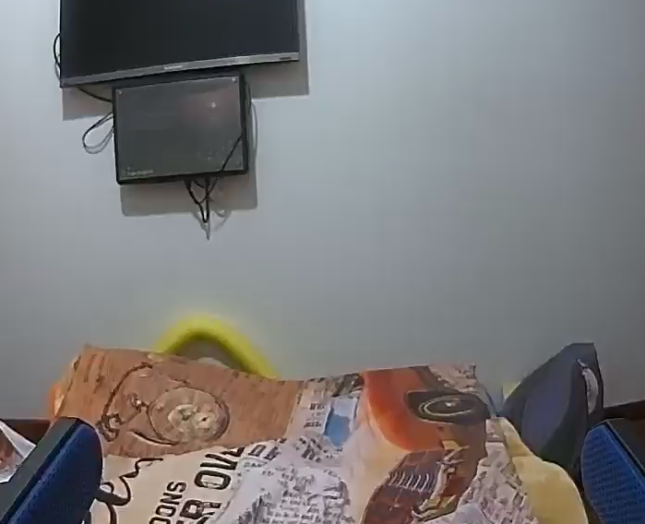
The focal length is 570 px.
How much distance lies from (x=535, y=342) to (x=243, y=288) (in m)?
0.96

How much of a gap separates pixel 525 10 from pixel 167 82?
112.6 centimetres

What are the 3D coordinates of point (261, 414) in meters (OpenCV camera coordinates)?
(-0.107, 0.265, 0.966)

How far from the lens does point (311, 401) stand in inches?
41.24

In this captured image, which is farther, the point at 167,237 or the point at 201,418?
the point at 167,237

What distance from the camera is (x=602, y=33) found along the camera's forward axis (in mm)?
1630

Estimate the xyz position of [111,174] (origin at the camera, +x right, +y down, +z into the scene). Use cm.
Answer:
(-64.1, -26.4, 163.7)

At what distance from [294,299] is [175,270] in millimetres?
371

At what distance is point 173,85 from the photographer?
5.047ft

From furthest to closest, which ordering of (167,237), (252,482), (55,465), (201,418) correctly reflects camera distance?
(167,237), (201,418), (252,482), (55,465)

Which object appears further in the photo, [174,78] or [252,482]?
[174,78]

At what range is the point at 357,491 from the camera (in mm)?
596

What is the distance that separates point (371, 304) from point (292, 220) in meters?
0.35

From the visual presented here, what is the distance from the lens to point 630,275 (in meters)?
1.76

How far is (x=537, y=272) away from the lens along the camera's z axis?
1.74m

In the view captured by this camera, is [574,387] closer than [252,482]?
No

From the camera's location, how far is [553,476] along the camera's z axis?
2.285ft

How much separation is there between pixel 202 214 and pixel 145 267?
24.1cm

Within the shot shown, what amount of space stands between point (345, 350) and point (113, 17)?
1.24m

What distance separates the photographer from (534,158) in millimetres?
1683

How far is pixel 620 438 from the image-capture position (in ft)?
0.33

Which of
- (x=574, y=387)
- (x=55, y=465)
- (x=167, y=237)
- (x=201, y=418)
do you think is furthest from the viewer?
(x=167, y=237)

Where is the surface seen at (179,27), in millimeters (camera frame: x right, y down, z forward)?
(-415, -677, 1516)
